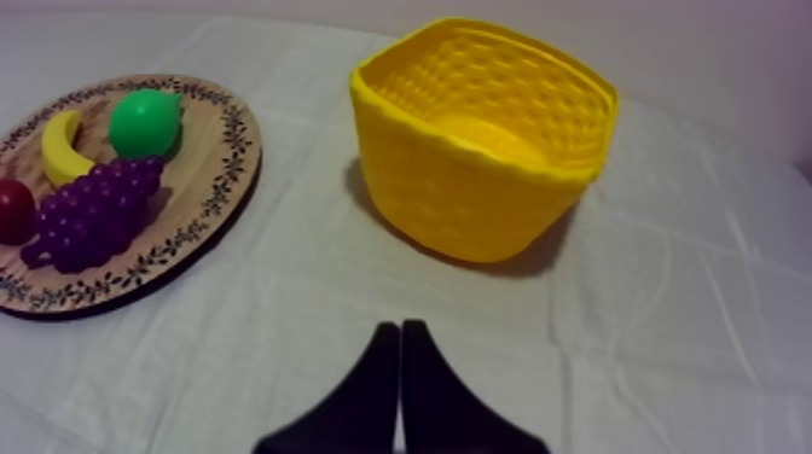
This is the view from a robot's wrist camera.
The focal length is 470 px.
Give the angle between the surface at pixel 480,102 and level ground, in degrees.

77

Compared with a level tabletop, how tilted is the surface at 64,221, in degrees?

34

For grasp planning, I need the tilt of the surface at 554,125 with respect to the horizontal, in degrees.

79

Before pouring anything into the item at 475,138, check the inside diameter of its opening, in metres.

0.217

